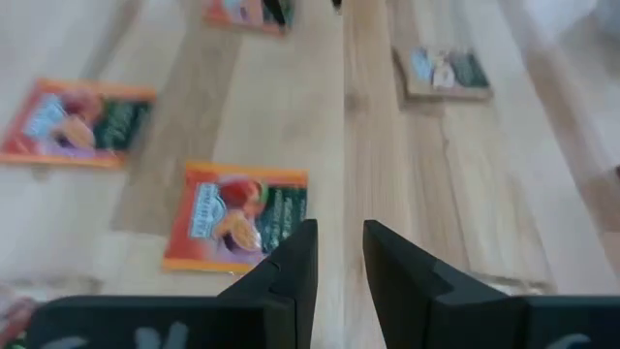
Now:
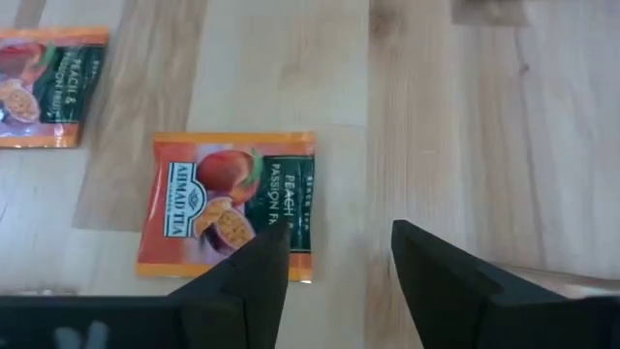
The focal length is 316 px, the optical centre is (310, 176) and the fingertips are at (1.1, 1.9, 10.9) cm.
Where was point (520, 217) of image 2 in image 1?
[451, 240]
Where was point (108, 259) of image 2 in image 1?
[137, 255]
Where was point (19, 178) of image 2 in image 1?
[68, 191]
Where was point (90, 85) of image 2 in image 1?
[135, 128]
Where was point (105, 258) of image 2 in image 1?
[134, 255]
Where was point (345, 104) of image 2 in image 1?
[328, 154]
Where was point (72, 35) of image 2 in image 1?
[126, 92]
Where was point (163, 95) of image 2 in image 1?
[192, 138]
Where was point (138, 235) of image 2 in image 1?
[165, 237]
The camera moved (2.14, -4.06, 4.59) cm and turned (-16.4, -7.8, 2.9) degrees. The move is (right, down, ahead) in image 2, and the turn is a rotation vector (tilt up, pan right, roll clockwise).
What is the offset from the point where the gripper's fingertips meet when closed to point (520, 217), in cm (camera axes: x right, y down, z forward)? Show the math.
In image 1: (451, 240)
Lens distortion: small
Without the rotation = (451, 240) rotated by (16.4, 7.8, -2.9) degrees = (505, 141)
Shift in y = 141 - 217 = -76 px
Pixels from centre = 141 - 176 = -35 px
Depth = (focal length * move down - pixels from centre * move ahead) / shift = (316 * (-4.06) - (-35) * 4.59) / (-76) = (-1282.96 - (-160.65)) / (-76) = -1122.31 / (-76) = 14.8 cm
Right of the camera = (x - centre x) * depth / focal length = (520 - 310) * 14.8 / 316 = 9.8 cm
Down from the camera = (y - centre y) * depth / focal length = (217 - 176) * 14.8 / 316 = 1.9 cm
Offset = (right, down, depth) - fingertips = (9.8, 1.9, 14.8) - (1.1, 1.9, 10.9) = (8.7, 0.0, 3.9) cm
Between the fingers? no
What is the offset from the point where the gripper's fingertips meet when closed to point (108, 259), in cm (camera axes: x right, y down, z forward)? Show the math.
In image 1: (137, 255)
Lens distortion: small
Without the rotation = (137, 255) rotated by (16.4, 7.8, -2.9) degrees = (195, 168)
Shift in y = 168 - 259 = -91 px
Pixels from centre = 168 - 176 = -8 px
Depth = (focal length * move down - pixels from centre * move ahead) / shift = (316 * (-4.06) - (-8) * 4.59) / (-91) = (-1282.96 - (-36.72)) / (-91) = -1246.24 / (-91) = 13.7 cm
Right of the camera = (x - centre x) * depth / focal length = (108 - 310) * 13.7 / 316 = -8.8 cm
Down from the camera = (y - centre y) * depth / focal length = (259 - 176) * 13.7 / 316 = 3.6 cm
Offset = (right, down, depth) - fingertips = (-8.8, 3.6, 13.7) - (1.1, 1.9, 10.9) = (-9.9, 1.7, 2.8) cm
Between the fingers? no
